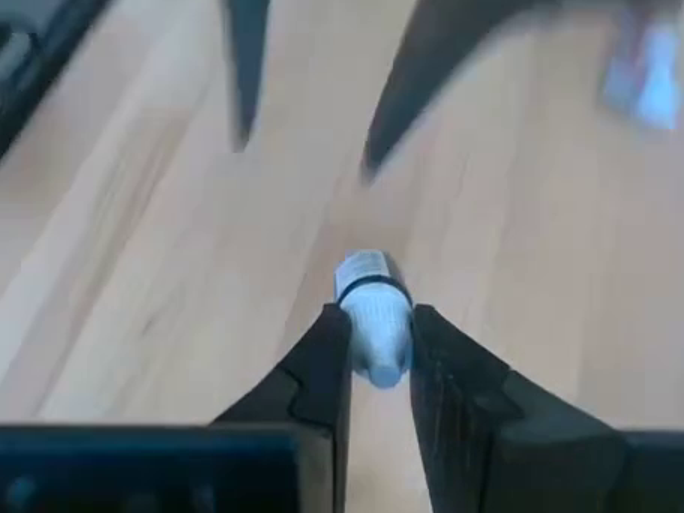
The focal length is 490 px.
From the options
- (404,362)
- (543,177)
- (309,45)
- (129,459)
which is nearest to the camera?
(129,459)

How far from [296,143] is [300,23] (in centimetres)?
9.6

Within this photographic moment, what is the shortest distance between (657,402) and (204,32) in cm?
33.1

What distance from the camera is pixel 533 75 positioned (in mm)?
308

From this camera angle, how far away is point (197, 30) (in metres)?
0.313

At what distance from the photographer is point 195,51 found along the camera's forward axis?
0.305 metres

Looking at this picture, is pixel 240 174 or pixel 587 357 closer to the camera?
pixel 587 357

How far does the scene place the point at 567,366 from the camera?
23.3 cm

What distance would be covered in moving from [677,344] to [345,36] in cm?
25.8

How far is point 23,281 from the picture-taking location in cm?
23.8

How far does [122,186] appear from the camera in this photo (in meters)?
0.263

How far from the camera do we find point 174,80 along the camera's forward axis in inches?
11.63

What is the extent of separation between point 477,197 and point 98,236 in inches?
8.06

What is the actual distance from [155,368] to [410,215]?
5.88 inches

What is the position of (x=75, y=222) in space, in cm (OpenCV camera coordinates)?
(-14.1, -1.8, 25.3)

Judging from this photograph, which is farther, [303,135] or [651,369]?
[303,135]

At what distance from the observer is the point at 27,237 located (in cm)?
24.8

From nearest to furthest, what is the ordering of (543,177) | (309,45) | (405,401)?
(405,401) < (543,177) < (309,45)

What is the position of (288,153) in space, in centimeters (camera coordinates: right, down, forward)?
(-3.1, -5.9, 27.7)

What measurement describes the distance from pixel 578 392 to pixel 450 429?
18.3 cm

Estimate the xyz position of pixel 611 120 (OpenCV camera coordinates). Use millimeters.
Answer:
(163, -82, 295)

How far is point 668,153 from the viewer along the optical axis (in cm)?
28.6
